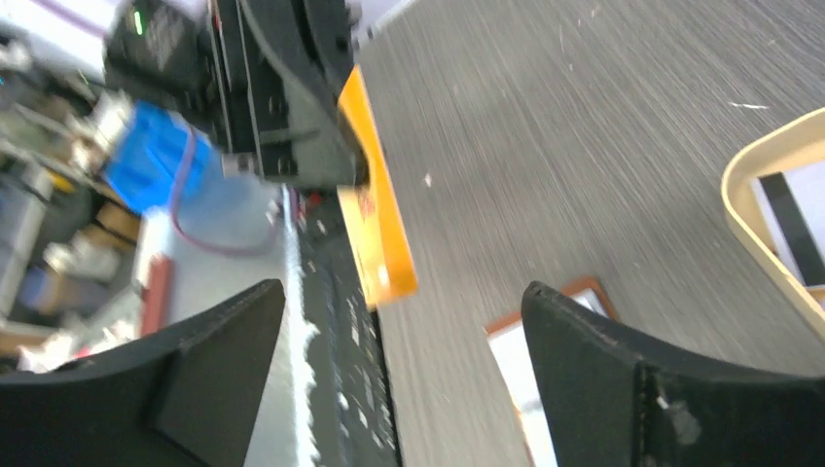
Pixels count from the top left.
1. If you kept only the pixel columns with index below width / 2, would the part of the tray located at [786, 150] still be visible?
No.
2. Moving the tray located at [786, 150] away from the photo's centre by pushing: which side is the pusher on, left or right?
Left.
